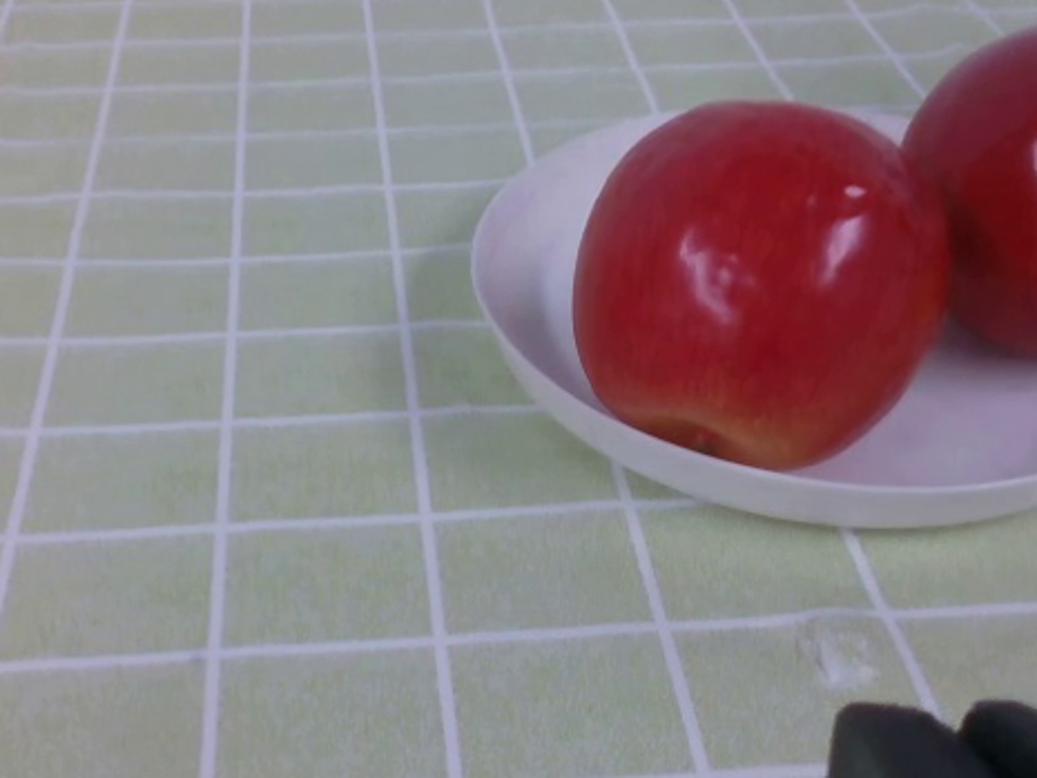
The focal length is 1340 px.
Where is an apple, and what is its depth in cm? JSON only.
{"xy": [766, 261], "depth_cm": 27.6}
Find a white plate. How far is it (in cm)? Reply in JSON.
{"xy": [993, 435], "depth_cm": 33.2}
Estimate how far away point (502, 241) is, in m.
0.382
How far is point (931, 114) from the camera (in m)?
0.336
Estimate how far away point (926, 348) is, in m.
0.298
